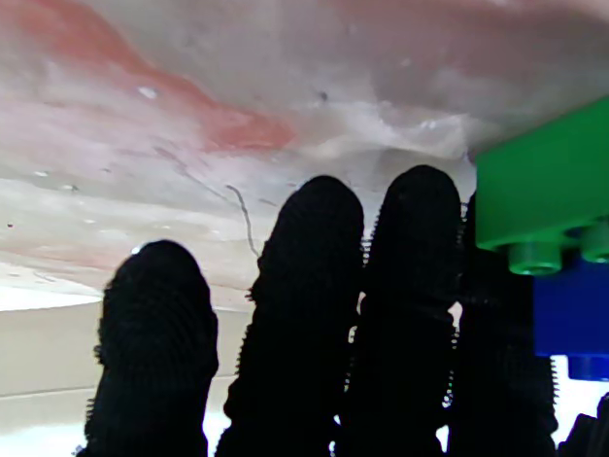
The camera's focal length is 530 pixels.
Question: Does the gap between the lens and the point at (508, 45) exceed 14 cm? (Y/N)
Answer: N

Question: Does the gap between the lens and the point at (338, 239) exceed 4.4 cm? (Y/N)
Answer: Y

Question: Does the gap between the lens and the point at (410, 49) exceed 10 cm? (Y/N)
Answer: N

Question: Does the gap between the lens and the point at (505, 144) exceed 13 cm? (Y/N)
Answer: N

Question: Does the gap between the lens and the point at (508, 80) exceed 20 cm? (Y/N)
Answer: N

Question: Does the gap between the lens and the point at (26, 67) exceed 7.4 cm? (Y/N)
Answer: Y

